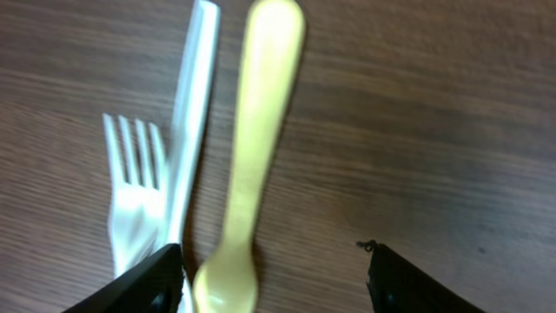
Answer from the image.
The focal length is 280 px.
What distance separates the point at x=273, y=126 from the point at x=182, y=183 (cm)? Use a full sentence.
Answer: The estimated distance from the point at x=182, y=183 to the point at x=273, y=126 is 4.6 centimetres.
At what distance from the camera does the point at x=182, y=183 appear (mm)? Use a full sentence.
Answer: The z-distance from the camera to the point at x=182, y=183 is 121 millimetres.
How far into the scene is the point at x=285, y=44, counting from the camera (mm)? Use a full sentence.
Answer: The point at x=285, y=44 has a depth from the camera of 113 millimetres.
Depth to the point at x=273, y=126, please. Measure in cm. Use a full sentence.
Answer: The distance from the camera to the point at x=273, y=126 is 11.9 centimetres.
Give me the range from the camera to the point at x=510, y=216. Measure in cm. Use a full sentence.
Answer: The range from the camera to the point at x=510, y=216 is 12.3 centimetres.
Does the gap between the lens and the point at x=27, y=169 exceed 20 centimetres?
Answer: No.
